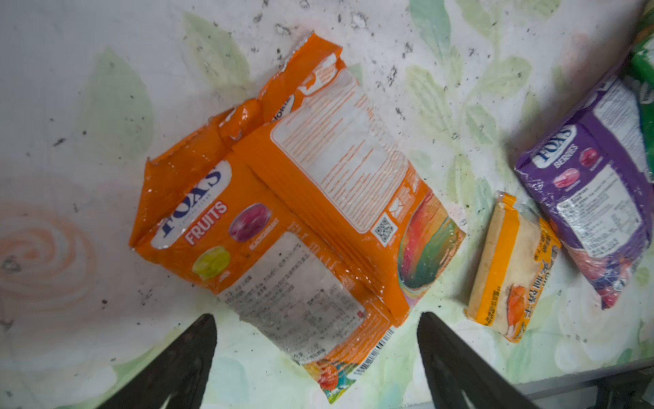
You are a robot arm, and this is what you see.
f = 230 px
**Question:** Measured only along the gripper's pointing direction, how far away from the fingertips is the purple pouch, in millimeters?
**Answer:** I'd say 102 mm.

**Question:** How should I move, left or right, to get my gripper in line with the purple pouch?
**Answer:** It's right for the purple pouch.

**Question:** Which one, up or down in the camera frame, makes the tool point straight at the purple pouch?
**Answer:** Up from the camera's view.

